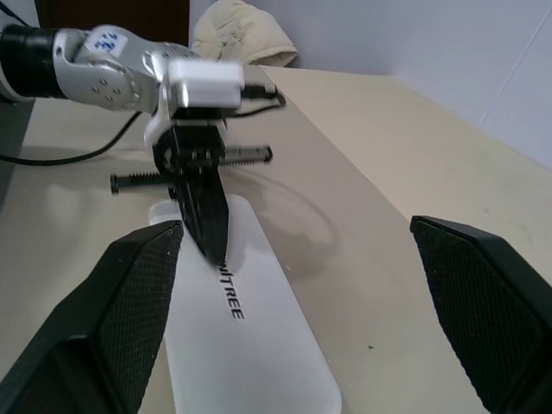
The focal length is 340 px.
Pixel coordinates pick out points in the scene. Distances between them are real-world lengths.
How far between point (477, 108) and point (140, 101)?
597 millimetres

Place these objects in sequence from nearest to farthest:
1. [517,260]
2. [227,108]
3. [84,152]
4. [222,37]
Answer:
1. [517,260]
2. [227,108]
3. [84,152]
4. [222,37]

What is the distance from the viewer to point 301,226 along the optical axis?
32.8cm

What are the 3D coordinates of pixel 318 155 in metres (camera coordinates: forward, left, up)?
(0.443, -0.062, 0.066)

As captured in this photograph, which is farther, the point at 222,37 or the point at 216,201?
the point at 222,37

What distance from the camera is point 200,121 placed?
234 millimetres

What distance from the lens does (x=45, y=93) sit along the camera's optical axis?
280 mm

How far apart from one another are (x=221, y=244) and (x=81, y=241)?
122 mm

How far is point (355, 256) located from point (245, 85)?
0.178 m

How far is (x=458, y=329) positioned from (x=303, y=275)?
197mm

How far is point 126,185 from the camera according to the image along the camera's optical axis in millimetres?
238

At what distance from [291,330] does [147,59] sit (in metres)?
0.232

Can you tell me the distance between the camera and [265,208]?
34.0cm

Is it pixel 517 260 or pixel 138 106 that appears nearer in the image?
pixel 517 260

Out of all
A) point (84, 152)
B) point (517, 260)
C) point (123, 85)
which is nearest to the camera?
point (517, 260)

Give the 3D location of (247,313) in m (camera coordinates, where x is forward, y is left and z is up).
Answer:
(0.229, 0.016, -0.072)

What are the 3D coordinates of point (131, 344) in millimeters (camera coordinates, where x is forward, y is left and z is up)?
(67, 28, -27)

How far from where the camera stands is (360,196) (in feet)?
1.273

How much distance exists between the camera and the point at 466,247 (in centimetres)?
7.6

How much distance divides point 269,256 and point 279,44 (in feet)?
2.766

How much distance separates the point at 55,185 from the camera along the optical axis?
0.307 metres

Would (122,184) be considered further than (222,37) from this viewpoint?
No

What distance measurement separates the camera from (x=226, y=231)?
231mm
